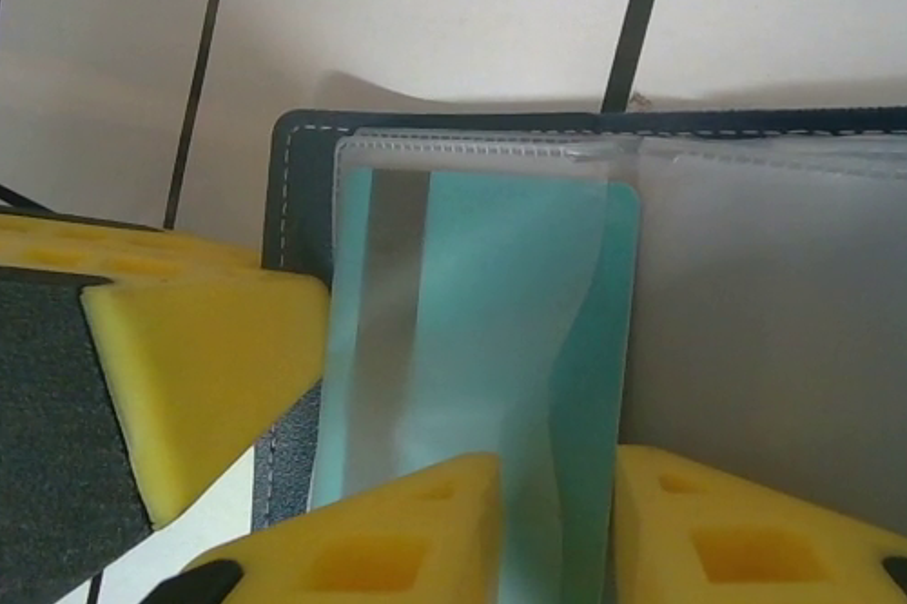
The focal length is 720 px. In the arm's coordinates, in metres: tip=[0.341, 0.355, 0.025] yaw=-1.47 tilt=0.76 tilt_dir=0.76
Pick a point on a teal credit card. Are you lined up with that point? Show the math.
Teal credit card: at (483, 283)
Spot straight below the gripper: (562, 485)
Offset right in the image ≈ -0.011 m
Offset up in the image ≈ 0.027 m
Image right, in the arm's axes = (cos(yaw), sin(yaw)) = (cos(-1.47), sin(-1.47)) = (0.101, -0.995)
Image up, in the arm's axes = (-sin(yaw), cos(yaw)) = (0.995, 0.101)
Move = offset right × image right + offset up × image up = -0.011 × (0.101, -0.995) + 0.027 × (0.995, 0.101) = (0.026, 0.014) m
New position = tip + move = (0.341, 0.355) + (0.026, 0.014) = (0.367, 0.369) m
Distance to move = √(0.026² + 0.014²) = 0.030 m
Lined up (within 0.02 m)? 0.030 ≥ 0.02, so no
